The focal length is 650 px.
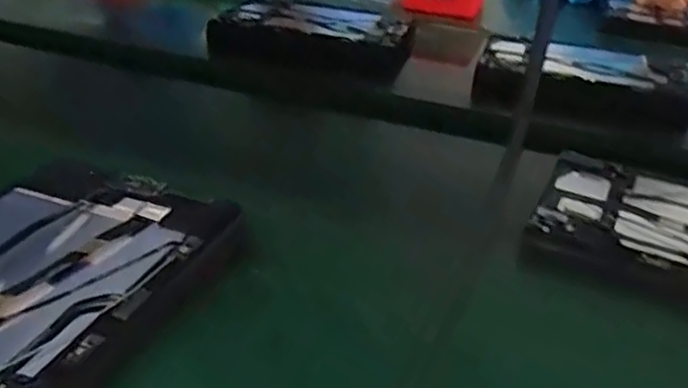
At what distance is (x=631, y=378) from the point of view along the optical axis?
454mm

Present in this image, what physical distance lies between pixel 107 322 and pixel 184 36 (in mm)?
1187

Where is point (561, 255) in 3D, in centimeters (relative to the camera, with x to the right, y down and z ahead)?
(15.7, 4.4, 46.5)

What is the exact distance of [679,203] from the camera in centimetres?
52.1

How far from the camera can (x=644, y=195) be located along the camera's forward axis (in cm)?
53.0

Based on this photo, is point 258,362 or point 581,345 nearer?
point 258,362

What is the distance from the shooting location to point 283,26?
85.1 cm

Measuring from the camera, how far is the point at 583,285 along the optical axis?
46.4 centimetres

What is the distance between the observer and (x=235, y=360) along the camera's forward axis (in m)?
0.396

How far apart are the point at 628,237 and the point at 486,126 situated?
49.1 cm

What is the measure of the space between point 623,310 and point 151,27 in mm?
1196

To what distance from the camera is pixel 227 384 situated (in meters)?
0.391

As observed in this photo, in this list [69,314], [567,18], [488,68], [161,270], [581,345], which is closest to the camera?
[69,314]

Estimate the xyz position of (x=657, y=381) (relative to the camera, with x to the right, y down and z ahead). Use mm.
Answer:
(219, 131, 448)

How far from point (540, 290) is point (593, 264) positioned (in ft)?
0.136

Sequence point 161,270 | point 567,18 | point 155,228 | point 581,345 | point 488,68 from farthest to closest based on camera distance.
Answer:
point 567,18 → point 488,68 → point 581,345 → point 155,228 → point 161,270

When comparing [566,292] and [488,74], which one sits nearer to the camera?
[566,292]

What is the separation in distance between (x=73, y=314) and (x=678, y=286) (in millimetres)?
385

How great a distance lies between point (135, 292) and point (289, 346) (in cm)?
11.2

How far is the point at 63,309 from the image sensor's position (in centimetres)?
34.9

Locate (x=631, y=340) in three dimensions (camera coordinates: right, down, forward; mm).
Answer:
(205, 104, 456)

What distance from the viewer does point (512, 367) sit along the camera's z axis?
1.541 ft

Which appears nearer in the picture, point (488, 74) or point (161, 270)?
point (161, 270)
